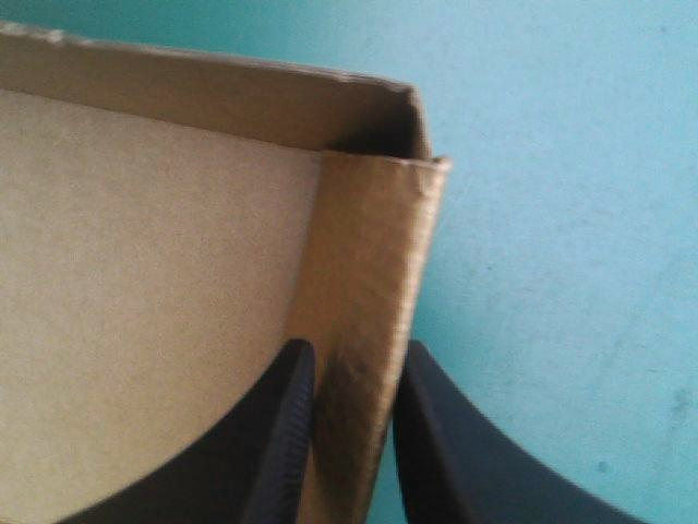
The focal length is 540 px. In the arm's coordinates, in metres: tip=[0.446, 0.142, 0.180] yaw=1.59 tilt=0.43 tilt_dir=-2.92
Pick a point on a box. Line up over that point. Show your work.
Box: at (207, 207)
Spot straight below the gripper: (353, 378)
Offset right in the picture ≈ -0.061 m
Offset up in the picture ≈ 0.046 m
Picture right, in the arm's axes = (cos(yaw), sin(yaw)) = (cos(1.59), sin(1.59)) = (-0.019, 1.000)
Picture up, in the arm's axes = (-sin(yaw), cos(yaw)) = (-1.000, -0.019)
Move = offset right × picture right + offset up × picture up = -0.061 × (-0.019, 1.000) + 0.046 × (-1.000, -0.019) = (-0.045, -0.062) m
Goal = tip + move = (0.446, 0.142) + (-0.045, -0.062) = (0.401, 0.080) m
Distance to move = √((-0.045)² + (-0.062)²) = 0.077 m
Lined up to begin with (within 0.02 m)? 0.077 ≥ 0.02, so no
